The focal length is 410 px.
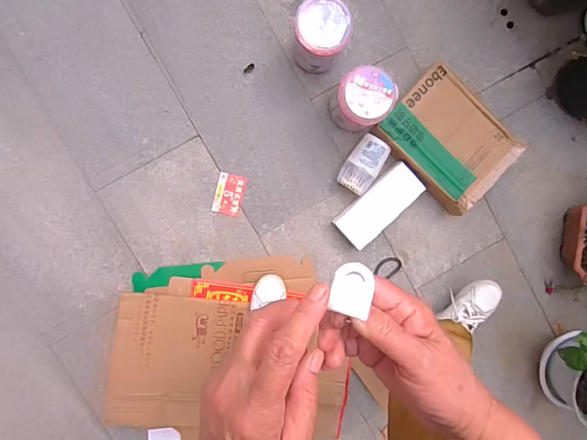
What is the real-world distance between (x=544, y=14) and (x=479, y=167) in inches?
19.38

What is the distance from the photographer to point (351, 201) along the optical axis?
1110 mm

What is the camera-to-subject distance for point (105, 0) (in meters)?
0.998

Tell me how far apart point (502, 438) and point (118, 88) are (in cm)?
105.5

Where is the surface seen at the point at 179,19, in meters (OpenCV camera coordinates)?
(-0.288, -0.509, 1.018)

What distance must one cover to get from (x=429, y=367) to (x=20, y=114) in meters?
1.122

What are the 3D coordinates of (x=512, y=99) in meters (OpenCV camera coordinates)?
(0.620, -0.342, 1.105)

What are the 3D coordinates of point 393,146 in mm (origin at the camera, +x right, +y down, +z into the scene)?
(258, -189, 1029)

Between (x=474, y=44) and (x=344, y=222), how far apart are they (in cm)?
61.5

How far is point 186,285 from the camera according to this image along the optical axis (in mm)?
1086

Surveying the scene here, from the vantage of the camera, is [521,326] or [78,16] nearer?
[78,16]

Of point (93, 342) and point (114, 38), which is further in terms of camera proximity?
point (93, 342)

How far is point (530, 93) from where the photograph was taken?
1.110 m

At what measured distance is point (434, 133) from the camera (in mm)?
1017

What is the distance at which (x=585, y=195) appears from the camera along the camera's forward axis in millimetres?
1130

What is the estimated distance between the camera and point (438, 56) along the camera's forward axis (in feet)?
3.538

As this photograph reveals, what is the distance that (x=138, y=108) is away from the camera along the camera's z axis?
3.392 ft

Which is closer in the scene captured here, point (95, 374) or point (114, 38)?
point (114, 38)

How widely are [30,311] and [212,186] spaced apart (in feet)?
1.839

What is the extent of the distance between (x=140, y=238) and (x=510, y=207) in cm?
102.5

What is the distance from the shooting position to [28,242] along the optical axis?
3.525 feet
